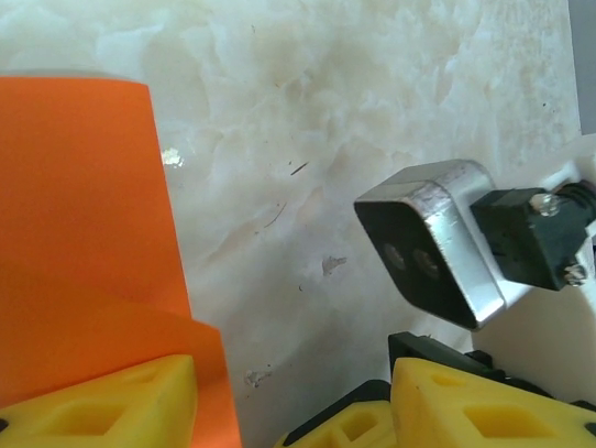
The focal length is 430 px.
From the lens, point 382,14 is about 20 centimetres away.
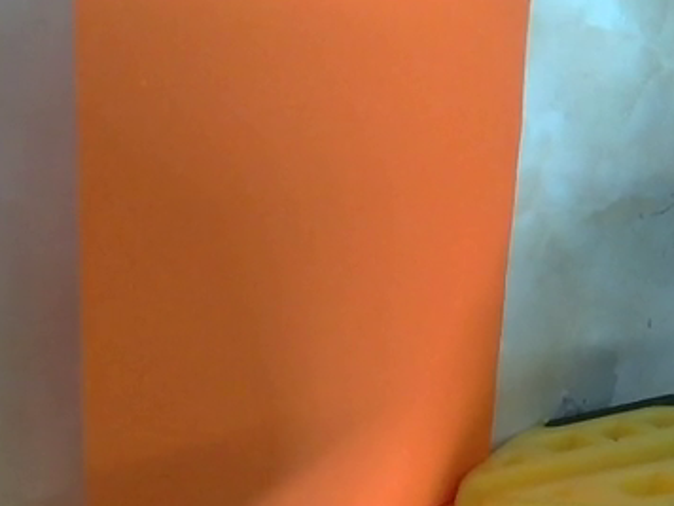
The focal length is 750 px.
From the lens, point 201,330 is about 11 centimetres away.
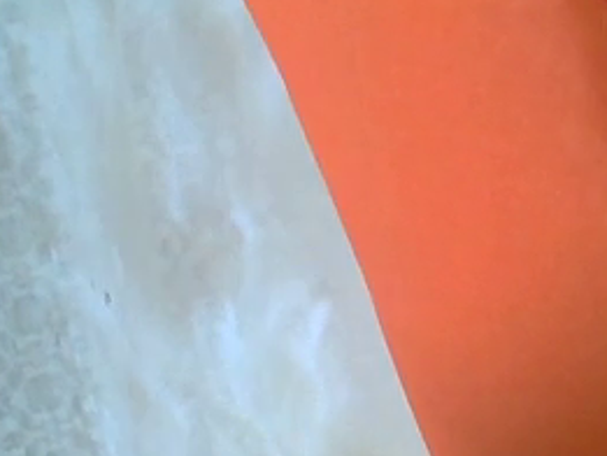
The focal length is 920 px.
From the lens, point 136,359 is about 19 centimetres away.
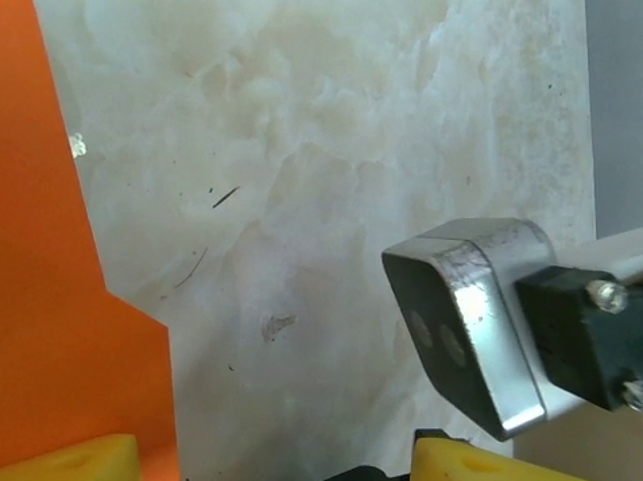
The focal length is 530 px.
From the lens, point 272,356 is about 15 centimetres away.
